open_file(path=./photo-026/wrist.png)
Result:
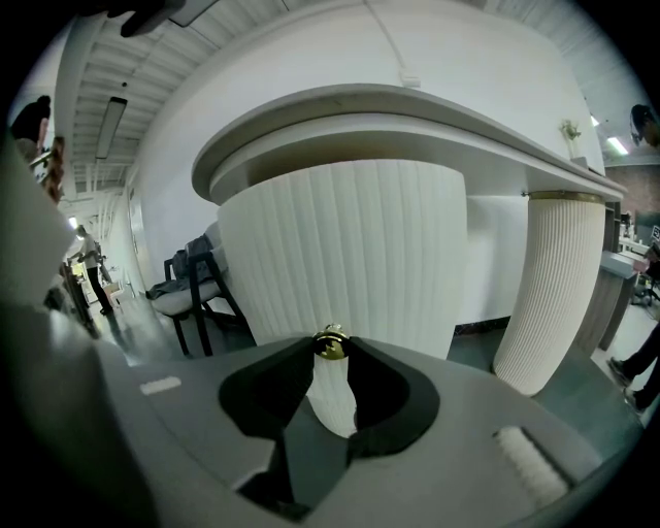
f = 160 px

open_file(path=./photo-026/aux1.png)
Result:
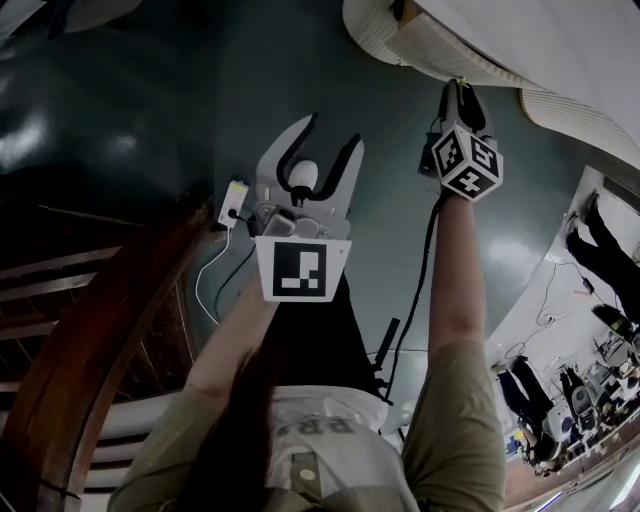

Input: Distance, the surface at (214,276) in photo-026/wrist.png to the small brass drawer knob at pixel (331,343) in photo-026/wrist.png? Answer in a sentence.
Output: They're about 75.5 cm apart.
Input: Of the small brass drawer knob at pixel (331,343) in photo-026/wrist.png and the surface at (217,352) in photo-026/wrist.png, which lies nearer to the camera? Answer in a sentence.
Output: That would be the small brass drawer knob at pixel (331,343) in photo-026/wrist.png.
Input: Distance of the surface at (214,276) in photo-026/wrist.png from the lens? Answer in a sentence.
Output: It's roughly 62.2 cm from the lens.
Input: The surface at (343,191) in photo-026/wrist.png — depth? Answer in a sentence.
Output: I'd say 8.9 cm.
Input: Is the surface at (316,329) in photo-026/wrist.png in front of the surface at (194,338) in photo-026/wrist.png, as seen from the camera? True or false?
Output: true
